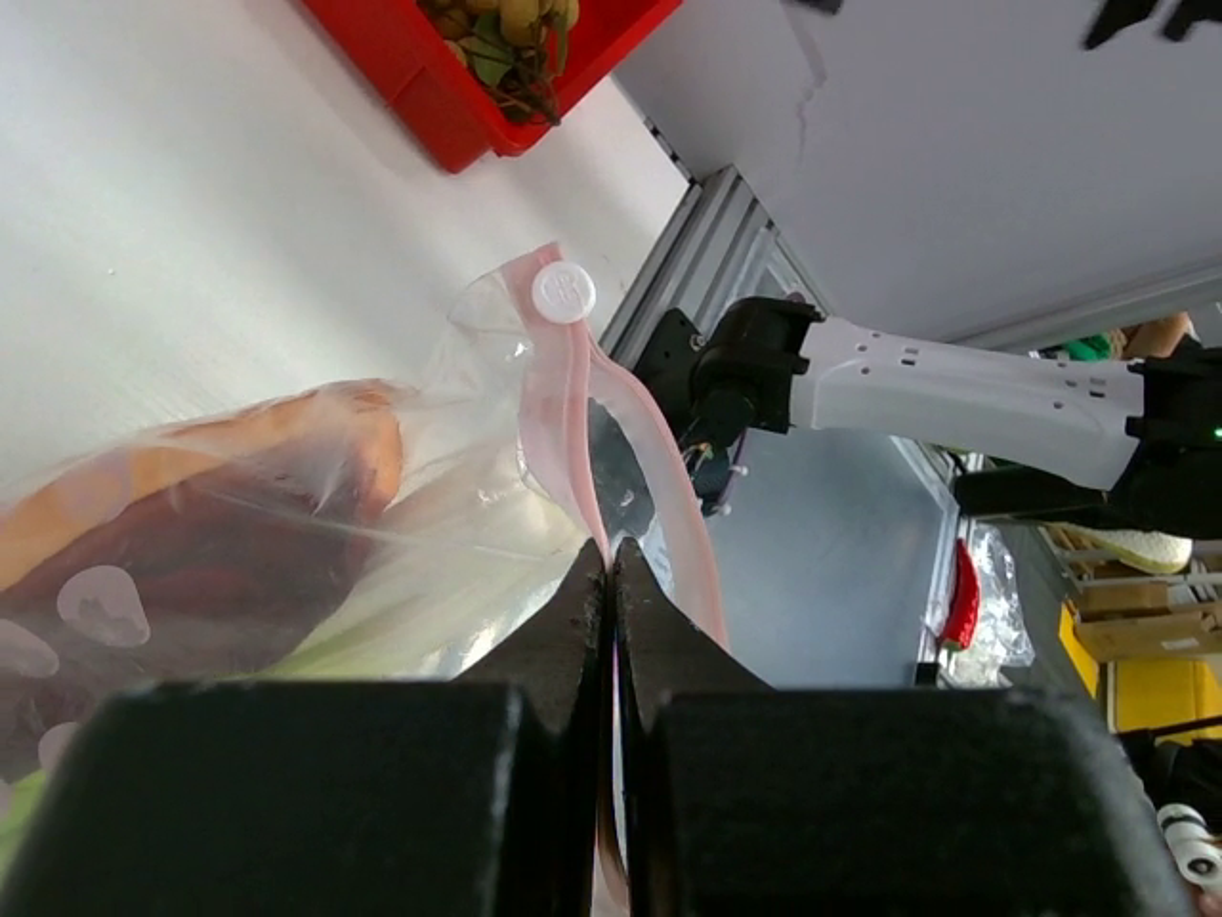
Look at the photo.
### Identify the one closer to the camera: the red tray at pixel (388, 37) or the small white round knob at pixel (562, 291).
The small white round knob is closest.

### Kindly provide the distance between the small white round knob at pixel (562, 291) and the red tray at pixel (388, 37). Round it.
About 36 cm.

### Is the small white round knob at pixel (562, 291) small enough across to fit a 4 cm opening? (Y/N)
Y.

